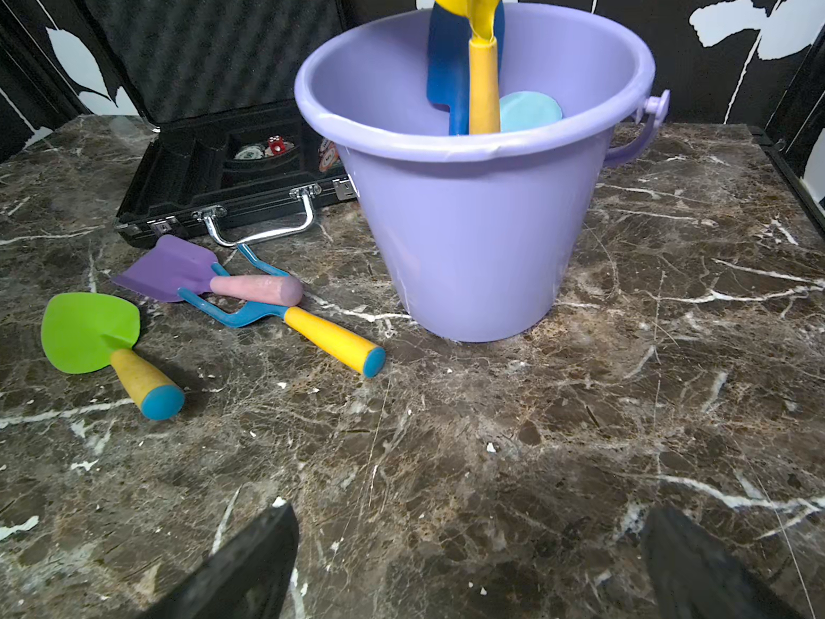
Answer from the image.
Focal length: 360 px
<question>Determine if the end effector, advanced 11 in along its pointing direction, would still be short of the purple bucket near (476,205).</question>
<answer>No</answer>
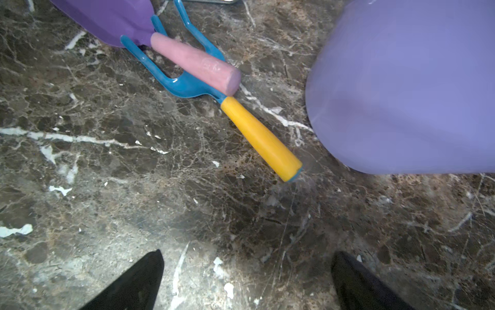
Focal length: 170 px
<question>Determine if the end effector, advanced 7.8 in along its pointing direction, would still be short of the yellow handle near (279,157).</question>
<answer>No</answer>
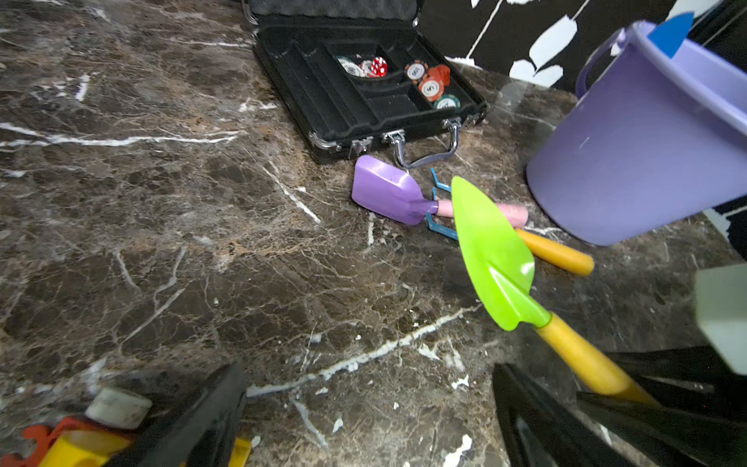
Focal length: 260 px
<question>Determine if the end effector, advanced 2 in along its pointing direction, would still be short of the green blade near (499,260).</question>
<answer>Yes</answer>
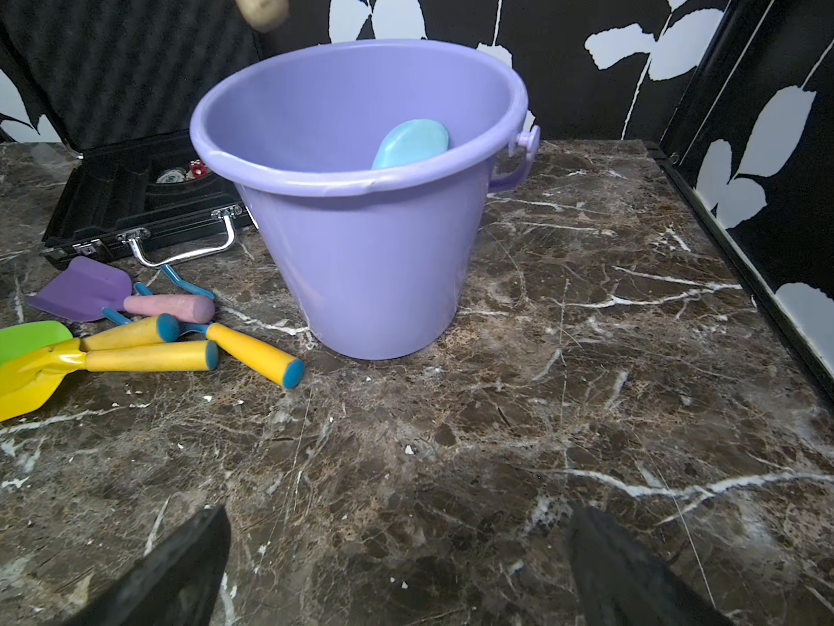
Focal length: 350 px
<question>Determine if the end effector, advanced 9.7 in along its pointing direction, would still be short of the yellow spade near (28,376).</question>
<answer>No</answer>
